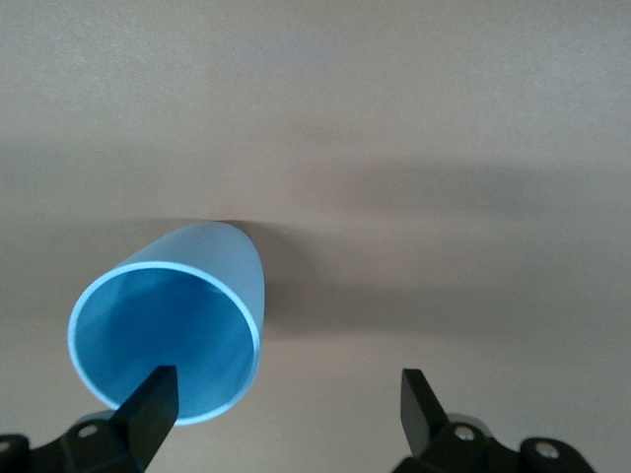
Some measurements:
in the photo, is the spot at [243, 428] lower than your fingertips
yes
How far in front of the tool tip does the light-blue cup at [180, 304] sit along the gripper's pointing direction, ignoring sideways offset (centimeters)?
about 7.8cm
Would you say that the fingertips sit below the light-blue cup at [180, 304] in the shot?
yes
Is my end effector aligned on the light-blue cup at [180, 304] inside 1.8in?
no
